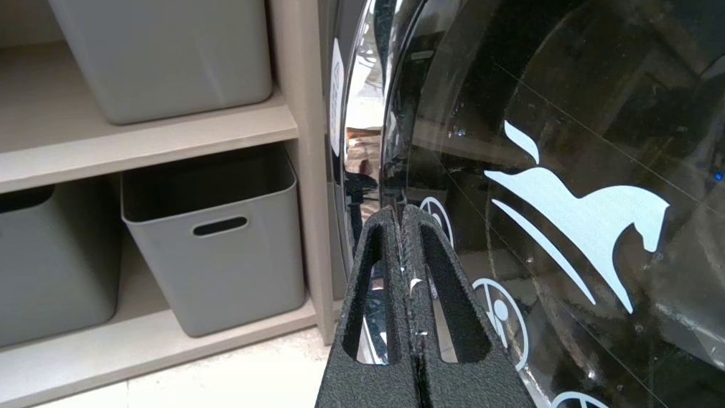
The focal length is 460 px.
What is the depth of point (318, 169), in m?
0.598
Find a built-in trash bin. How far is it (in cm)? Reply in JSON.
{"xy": [242, 281], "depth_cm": 77.1}
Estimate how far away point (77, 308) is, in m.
0.805
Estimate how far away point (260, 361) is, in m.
0.845
